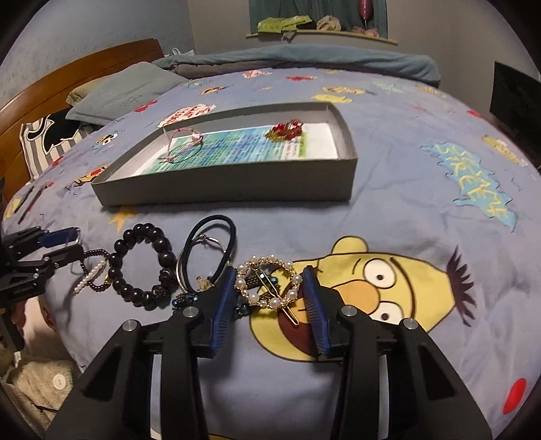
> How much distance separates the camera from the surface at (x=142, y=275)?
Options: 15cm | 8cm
15cm
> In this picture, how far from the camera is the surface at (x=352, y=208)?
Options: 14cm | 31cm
14cm
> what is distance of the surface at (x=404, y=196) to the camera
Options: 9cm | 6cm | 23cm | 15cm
15cm
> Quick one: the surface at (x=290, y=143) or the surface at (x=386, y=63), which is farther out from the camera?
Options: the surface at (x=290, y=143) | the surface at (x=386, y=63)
the surface at (x=386, y=63)
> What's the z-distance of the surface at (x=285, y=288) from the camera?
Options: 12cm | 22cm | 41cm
12cm
